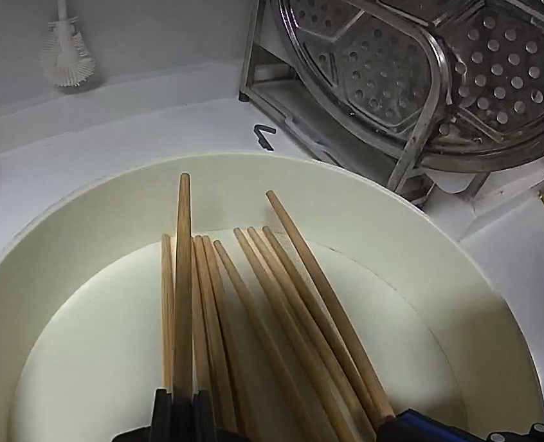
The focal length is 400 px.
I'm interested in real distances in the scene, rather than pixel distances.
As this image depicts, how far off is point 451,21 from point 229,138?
23.4 cm

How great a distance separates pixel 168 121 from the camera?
0.378 m

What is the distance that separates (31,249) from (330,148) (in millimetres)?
277

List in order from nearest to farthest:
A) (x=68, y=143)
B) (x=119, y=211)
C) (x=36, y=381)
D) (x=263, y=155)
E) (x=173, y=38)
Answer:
1. (x=36, y=381)
2. (x=119, y=211)
3. (x=263, y=155)
4. (x=68, y=143)
5. (x=173, y=38)

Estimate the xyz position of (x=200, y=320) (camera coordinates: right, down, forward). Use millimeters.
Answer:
(-38, 52, 202)

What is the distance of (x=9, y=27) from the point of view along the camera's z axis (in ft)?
0.807

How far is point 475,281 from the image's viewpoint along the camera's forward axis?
0.700ft

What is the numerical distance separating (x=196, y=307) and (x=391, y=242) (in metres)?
0.129

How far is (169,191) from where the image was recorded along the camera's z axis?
0.216 meters

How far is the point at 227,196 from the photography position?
0.776 ft

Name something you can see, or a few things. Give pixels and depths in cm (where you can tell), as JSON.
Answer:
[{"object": "perforated steamer plate", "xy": [478, 13]}, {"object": "white brush", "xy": [70, 58], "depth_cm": 28.5}]

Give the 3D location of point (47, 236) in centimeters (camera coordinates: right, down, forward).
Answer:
(-10.5, 0.4, 16.5)

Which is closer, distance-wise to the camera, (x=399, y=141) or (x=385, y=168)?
(x=399, y=141)

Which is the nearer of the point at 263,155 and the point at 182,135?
the point at 263,155

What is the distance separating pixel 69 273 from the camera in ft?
0.613

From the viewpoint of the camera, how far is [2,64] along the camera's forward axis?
261mm

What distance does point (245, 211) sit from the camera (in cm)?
24.7

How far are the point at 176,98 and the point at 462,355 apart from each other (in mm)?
348
